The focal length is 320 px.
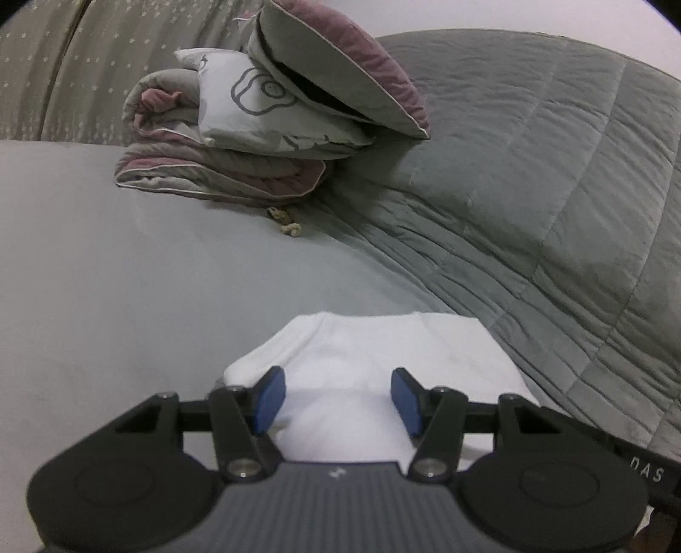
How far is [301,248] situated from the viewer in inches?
18.97

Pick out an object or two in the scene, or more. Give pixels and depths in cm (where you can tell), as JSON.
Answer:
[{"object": "folded quilt", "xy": [241, 170], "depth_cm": 56.3}, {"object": "small knotted cord", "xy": [290, 226]}, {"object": "pale grey bed sheet", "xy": [107, 277], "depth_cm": 24.4}, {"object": "folded white garment", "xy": [383, 345], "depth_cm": 19.2}, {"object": "grey quilted cover", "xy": [532, 170], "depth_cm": 39.4}]

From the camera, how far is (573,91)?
1.169ft

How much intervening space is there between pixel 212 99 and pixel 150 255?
321 mm

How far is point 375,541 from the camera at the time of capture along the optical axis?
4.1 centimetres

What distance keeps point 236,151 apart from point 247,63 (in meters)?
0.187

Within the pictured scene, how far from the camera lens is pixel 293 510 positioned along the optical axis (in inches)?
1.88

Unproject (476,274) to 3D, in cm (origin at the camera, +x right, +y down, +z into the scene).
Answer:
(20.6, -3.9, 44.3)

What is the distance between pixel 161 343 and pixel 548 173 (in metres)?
0.527

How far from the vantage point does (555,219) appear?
0.357 metres

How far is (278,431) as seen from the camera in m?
0.129

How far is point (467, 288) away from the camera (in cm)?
45.0

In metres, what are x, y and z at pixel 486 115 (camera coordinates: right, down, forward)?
(0.274, -0.340, 0.470)

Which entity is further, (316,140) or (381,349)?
(316,140)

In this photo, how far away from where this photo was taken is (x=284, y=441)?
0.126 metres

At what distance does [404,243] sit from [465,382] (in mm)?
402

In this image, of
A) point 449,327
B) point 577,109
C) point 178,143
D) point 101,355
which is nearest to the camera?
point 101,355

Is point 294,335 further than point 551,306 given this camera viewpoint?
No
